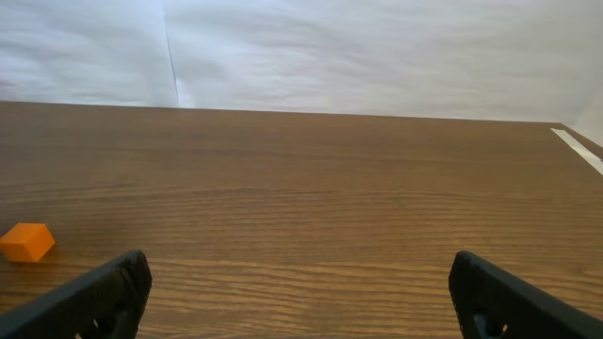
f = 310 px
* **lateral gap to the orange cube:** 26.2 cm left
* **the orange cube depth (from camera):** 28.3 cm
